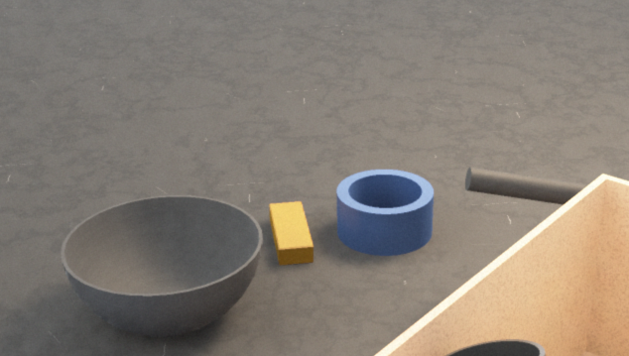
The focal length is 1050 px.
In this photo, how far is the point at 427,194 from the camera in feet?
3.503

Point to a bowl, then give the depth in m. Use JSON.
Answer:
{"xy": [163, 262], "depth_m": 1.020}

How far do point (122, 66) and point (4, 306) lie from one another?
62.8 centimetres

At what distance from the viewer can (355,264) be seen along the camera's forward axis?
3.417ft

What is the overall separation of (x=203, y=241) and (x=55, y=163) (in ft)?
1.063

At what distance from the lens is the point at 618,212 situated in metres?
0.829

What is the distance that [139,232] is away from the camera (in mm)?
1018

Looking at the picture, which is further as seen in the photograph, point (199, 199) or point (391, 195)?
point (391, 195)

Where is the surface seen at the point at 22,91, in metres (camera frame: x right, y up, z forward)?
(-0.404, 0.119, 1.467)

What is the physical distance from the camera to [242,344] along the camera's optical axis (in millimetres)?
925

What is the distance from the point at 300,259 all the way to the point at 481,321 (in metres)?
0.351

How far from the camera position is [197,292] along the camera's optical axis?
87.2 cm

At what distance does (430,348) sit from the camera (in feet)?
2.181

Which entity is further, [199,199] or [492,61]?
[492,61]

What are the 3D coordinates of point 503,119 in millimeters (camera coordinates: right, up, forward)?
(245, 76, 1355)

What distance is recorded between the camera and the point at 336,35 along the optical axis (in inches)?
65.42

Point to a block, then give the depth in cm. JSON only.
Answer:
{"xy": [291, 233], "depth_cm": 105.8}

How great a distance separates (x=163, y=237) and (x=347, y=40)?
27.65 inches

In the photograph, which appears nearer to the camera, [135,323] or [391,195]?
[135,323]
